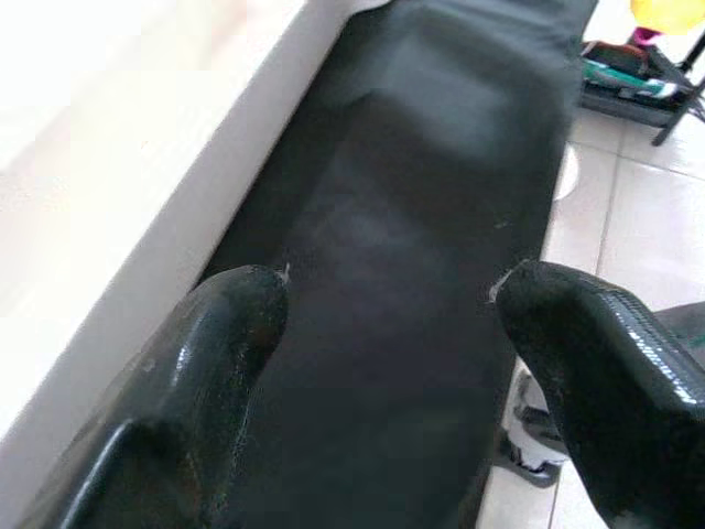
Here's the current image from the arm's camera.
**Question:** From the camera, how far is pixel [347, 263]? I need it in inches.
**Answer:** It's 7.3 in away.

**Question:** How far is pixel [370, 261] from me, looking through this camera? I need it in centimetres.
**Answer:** Depth: 18.7 cm.

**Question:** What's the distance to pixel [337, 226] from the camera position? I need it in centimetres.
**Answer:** Pixel [337, 226] sits about 19.6 cm away.

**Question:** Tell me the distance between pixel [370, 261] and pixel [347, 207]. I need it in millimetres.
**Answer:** It's about 30 mm.

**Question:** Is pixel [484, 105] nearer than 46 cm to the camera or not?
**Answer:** Yep.

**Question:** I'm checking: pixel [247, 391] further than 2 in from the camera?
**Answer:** Yep.

